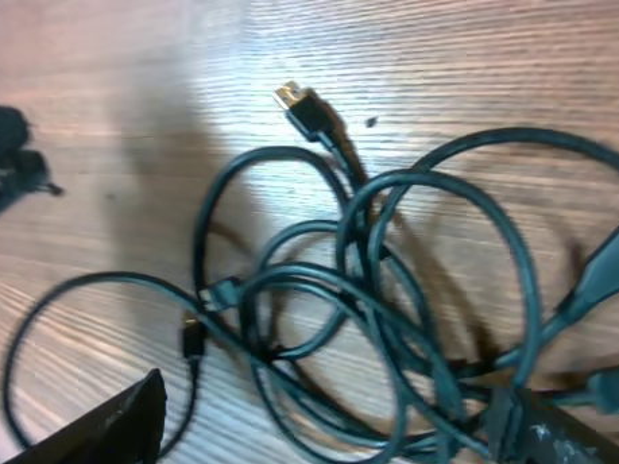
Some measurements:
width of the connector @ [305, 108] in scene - 2 centimeters
